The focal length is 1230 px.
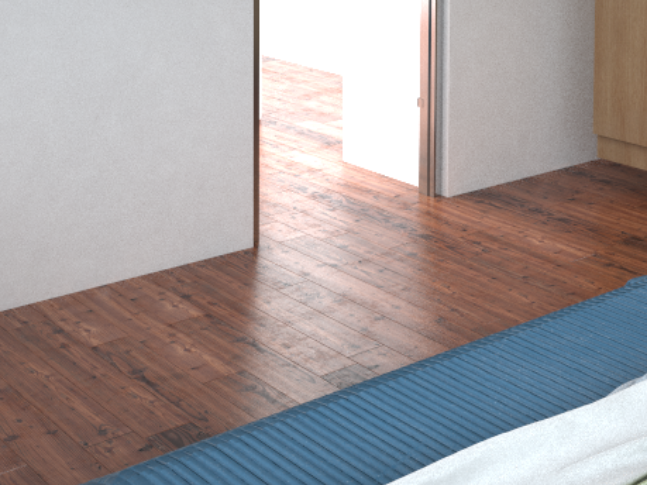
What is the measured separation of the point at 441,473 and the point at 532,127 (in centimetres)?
329

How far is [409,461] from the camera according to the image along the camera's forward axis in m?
2.55

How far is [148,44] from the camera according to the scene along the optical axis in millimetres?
4170

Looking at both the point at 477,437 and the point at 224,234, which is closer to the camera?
the point at 477,437

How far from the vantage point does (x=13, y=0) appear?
12.6ft

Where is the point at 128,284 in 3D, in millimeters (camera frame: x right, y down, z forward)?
(-639, 121, 4334)

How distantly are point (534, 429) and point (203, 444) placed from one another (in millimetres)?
660

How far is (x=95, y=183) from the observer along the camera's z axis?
4203 mm

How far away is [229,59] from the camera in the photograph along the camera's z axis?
4376 millimetres

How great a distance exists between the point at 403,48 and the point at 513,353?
247 centimetres

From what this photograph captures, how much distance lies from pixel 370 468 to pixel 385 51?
3057 mm

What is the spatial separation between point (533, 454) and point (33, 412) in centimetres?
155

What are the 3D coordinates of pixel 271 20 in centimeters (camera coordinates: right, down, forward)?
(-36, -143, 811)

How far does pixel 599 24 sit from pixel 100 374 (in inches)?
99.9

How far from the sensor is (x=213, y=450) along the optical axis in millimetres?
2616

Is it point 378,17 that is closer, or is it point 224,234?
point 224,234

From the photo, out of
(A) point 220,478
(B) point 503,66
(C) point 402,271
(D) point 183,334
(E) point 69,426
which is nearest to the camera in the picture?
(A) point 220,478

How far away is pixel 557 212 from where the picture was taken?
498cm

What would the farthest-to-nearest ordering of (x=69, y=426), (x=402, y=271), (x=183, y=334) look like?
(x=402, y=271), (x=183, y=334), (x=69, y=426)

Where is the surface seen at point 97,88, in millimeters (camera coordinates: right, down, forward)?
(-738, -498, 4108)

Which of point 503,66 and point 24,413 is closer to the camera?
point 24,413

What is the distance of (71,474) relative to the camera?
3187 mm

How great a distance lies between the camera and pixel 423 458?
2.56 meters
